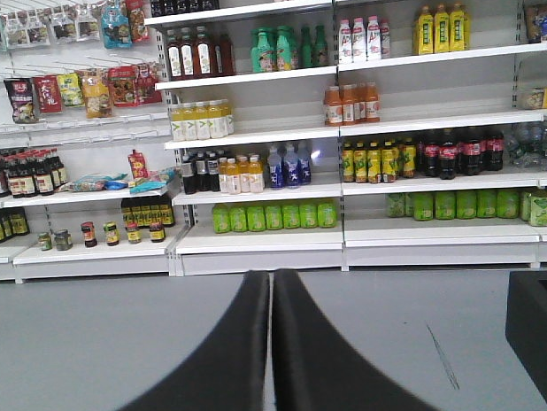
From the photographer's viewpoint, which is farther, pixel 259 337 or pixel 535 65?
pixel 535 65

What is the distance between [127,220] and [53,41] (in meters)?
1.058

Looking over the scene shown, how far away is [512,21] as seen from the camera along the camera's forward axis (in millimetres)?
2085

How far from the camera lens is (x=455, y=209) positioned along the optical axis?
7.475ft

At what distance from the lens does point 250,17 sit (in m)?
2.096

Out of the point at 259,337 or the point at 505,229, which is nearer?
the point at 259,337

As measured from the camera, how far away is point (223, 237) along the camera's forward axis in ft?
7.776

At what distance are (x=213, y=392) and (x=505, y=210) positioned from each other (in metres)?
2.448

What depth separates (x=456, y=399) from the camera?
1.351 metres

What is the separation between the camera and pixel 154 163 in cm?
255.7

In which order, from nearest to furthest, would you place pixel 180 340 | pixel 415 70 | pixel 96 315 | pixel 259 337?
pixel 259 337 < pixel 180 340 < pixel 96 315 < pixel 415 70

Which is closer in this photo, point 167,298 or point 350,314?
point 350,314

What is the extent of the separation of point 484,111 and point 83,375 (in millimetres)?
2170

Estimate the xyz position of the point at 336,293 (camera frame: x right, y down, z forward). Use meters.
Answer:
(0.286, 0.401, 2.004)

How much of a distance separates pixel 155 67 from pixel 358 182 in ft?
4.085

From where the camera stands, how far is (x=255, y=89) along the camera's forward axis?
2322 millimetres

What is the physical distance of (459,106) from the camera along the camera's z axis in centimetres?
224.4

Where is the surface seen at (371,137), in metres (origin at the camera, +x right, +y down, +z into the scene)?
(0.505, -0.350, 2.263)

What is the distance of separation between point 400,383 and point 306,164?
3.791 feet

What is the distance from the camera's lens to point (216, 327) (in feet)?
0.289

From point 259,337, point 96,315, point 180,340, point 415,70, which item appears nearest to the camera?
point 259,337

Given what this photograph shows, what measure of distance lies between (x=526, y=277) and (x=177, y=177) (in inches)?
84.05

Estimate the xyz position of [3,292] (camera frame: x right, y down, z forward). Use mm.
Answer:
(-1433, 462, 2336)
